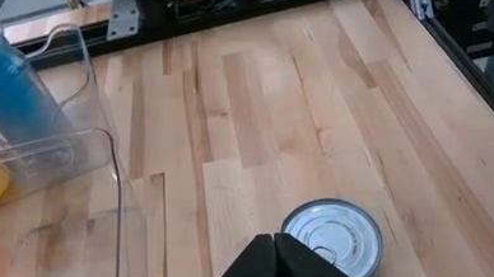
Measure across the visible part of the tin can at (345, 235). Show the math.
Physical size ≈ 8.1 cm
Edges: (301, 206), (381, 260)
Apparent size = √((381 − 301)² + (260 − 206)²) = 97 px
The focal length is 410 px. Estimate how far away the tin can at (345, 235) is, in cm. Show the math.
Distance from the camera = focal length × physical size / apparent size = 410 × 8.1 / 97 = 34.2 cm
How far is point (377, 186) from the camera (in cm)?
40.3
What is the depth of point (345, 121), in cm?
46.5
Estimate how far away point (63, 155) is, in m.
0.469
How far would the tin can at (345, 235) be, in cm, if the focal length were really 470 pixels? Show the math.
Distance from the camera = focal length × physical size / apparent size = 470 × 8.1 / 97 = 39.2 cm
